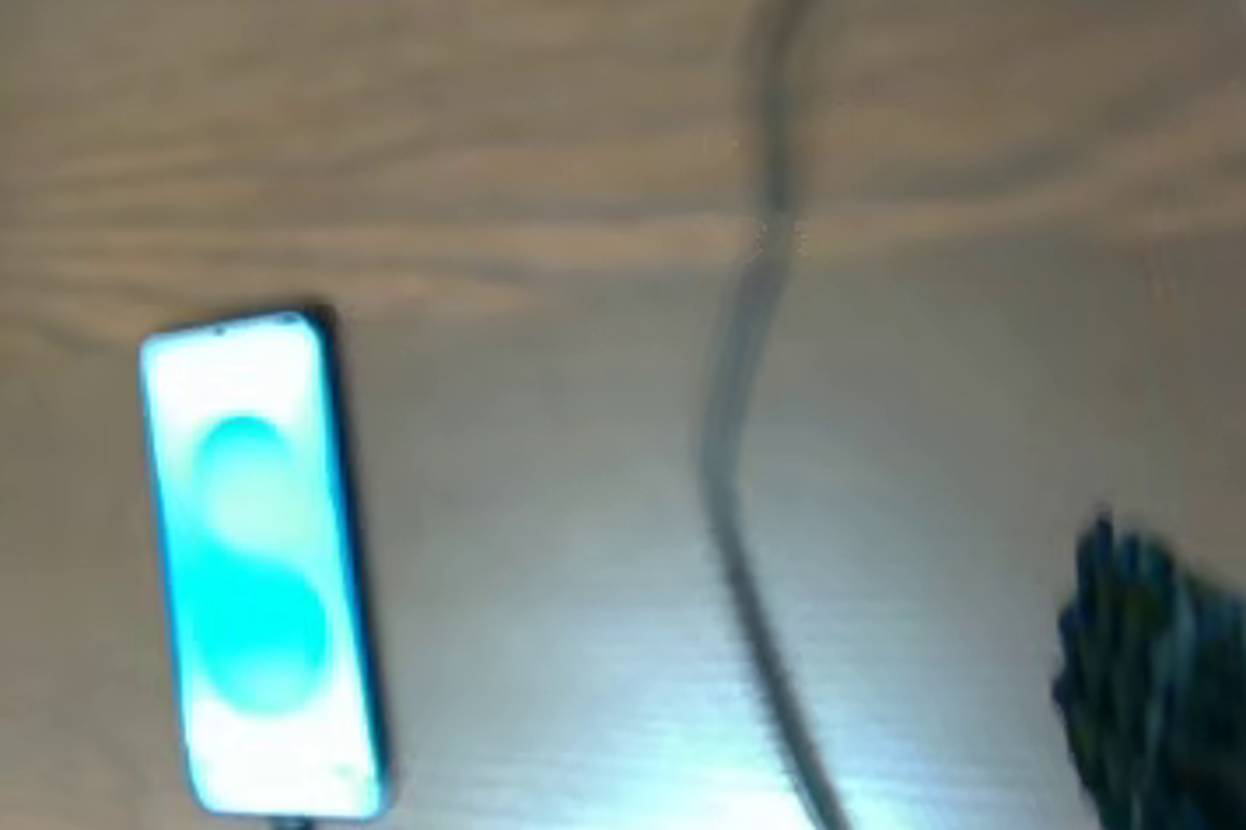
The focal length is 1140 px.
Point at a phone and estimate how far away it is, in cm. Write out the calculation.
Pixel: (236, 372)
Edges: (231, 316), (291, 814)
Apparent size = √((291 − 231)² + (814 − 316)²) = 502 px
Real size ≈ 16.5 cm
Depth = focal length × real size / apparent size = 1140 × 16.5 / 502 = 37.5 cm
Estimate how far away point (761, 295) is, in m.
0.323
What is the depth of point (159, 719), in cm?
40.0
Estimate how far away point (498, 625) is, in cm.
35.0
